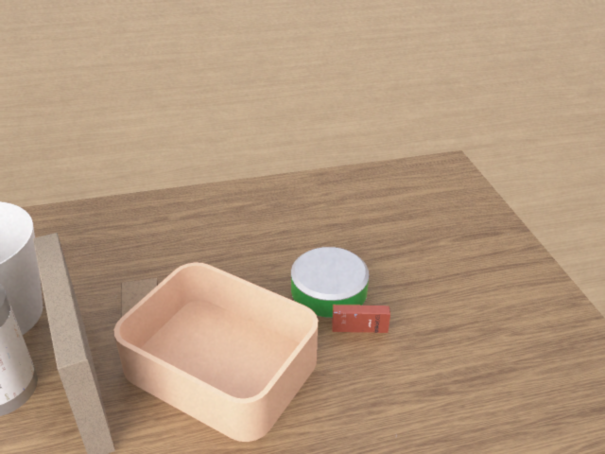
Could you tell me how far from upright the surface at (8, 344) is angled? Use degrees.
About 0 degrees

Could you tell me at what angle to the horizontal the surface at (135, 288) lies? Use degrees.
About 0 degrees

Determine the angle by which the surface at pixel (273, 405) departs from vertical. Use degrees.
About 0 degrees

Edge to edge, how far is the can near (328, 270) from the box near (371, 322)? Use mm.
About 5 mm

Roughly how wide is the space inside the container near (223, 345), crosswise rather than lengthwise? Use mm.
About 119 mm

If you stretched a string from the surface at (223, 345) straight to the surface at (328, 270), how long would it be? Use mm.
About 138 mm

